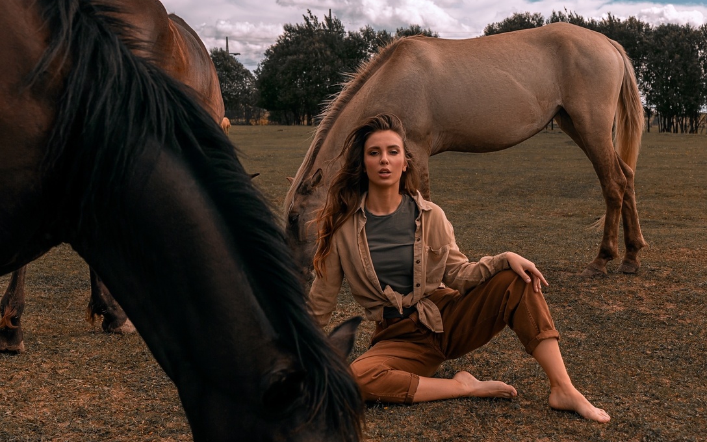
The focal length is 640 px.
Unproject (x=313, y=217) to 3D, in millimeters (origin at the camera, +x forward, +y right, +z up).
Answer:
(5085, -314, 28)

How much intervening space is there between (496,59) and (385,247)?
3441mm

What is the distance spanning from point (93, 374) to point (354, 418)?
8.66 feet

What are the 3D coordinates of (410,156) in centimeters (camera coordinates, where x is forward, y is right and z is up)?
(359, 32, 36)

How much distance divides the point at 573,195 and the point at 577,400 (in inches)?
342

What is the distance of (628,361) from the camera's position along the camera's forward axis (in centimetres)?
372

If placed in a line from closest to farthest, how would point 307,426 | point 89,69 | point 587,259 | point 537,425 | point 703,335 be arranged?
point 307,426 → point 89,69 → point 537,425 → point 703,335 → point 587,259

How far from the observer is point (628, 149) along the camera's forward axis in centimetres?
649

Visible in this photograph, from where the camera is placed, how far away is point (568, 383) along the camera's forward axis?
304 cm

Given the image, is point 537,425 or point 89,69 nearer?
point 89,69

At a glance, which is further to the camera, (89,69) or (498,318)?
(498,318)

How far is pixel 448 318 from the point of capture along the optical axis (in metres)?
3.25

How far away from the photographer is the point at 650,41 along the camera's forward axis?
42.7 metres

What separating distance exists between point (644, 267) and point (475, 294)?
3.51m

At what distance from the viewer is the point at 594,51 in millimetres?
6032

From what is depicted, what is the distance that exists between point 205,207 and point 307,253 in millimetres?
3835

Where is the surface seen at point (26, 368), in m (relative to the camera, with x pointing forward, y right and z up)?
(3.55, -1.79, -0.81)

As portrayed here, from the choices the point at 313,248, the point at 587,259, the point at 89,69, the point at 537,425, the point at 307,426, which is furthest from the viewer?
the point at 587,259

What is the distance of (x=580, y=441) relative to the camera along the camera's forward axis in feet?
8.90

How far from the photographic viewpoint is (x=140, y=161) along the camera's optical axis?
1415mm

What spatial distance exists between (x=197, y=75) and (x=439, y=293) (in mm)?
2867

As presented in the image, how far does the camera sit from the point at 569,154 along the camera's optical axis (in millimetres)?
18168

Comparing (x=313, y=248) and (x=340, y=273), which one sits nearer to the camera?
(x=340, y=273)
